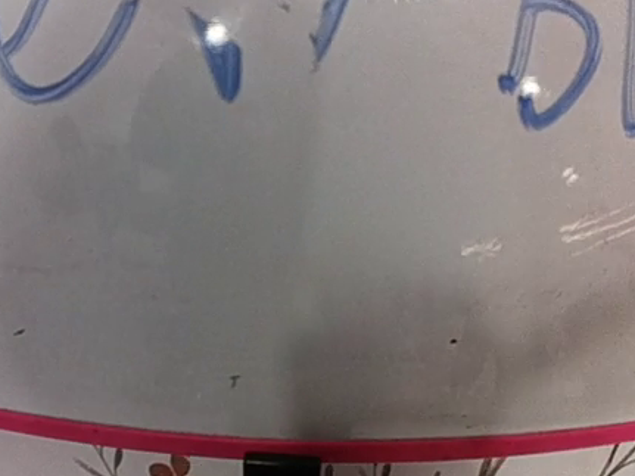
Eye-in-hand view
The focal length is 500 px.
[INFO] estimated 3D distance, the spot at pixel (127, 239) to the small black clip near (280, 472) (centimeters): 4.9
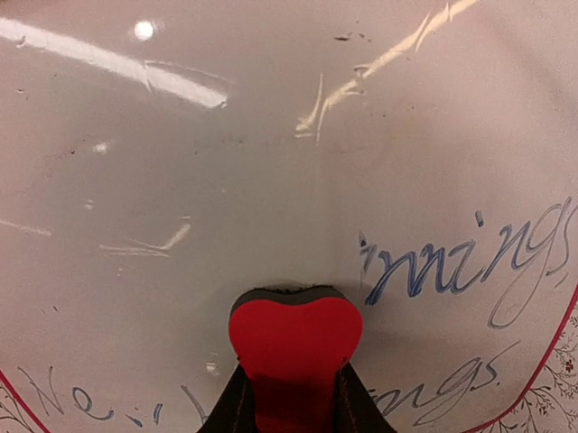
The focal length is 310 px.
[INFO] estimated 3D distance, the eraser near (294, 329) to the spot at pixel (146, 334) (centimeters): 6.1
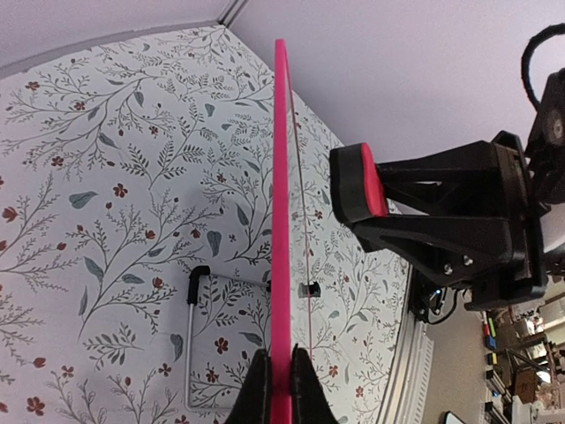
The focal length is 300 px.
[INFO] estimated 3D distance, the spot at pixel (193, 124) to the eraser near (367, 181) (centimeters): 35.1
